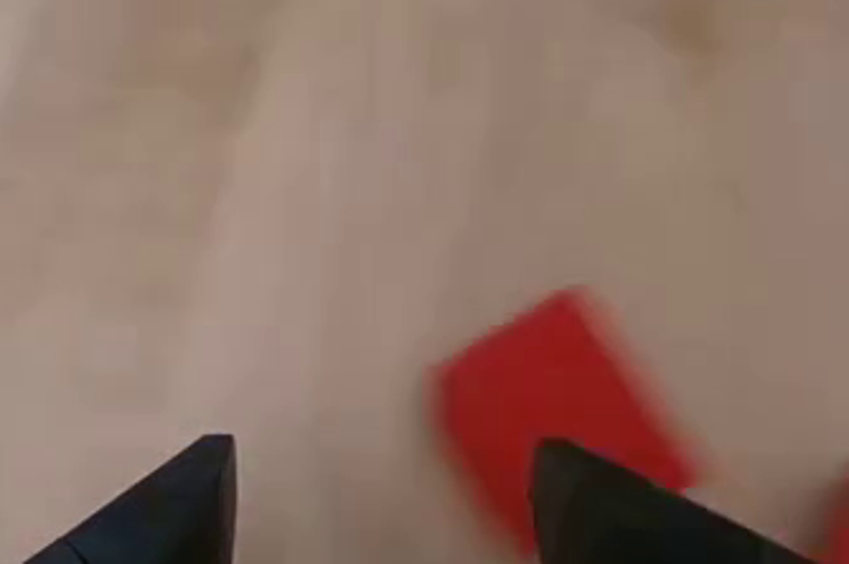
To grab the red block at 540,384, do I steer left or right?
right
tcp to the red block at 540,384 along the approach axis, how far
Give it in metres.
0.029
